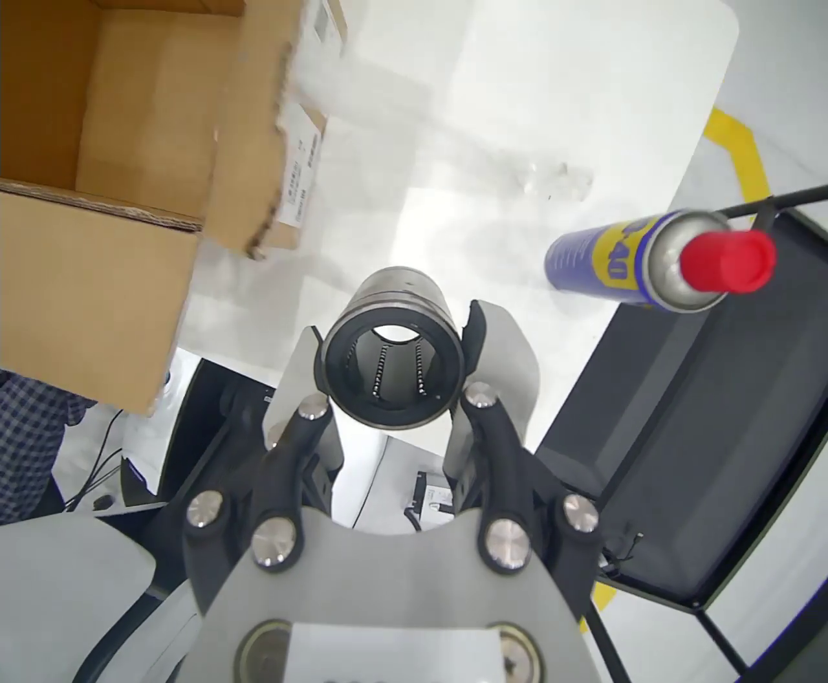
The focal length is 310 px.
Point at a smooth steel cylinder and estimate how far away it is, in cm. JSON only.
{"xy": [392, 354], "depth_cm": 13.6}
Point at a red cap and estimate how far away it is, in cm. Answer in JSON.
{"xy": [714, 255], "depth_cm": 14.9}
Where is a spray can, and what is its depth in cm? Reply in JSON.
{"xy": [680, 262], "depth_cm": 17.1}
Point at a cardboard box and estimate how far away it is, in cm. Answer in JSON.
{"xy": [142, 138], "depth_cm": 33.2}
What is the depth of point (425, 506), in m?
0.989
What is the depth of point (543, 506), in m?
0.074
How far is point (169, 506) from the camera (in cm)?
60.9
